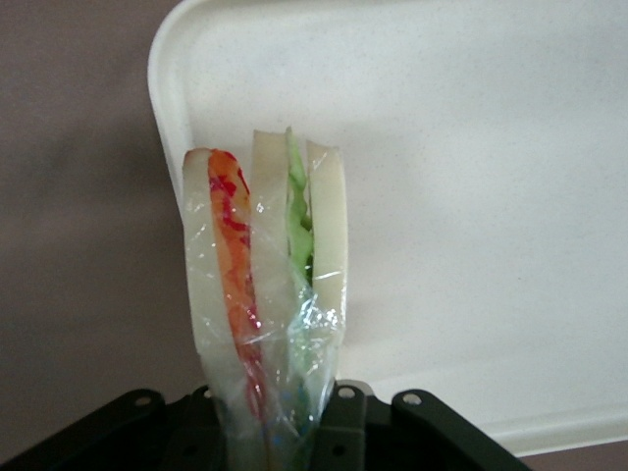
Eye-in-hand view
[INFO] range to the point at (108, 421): 0.092 metres
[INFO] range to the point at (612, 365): 0.234 metres
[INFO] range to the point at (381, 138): 0.171 metres
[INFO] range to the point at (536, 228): 0.194 metres
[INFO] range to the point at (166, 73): 0.147 metres
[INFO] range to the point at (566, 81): 0.169 metres
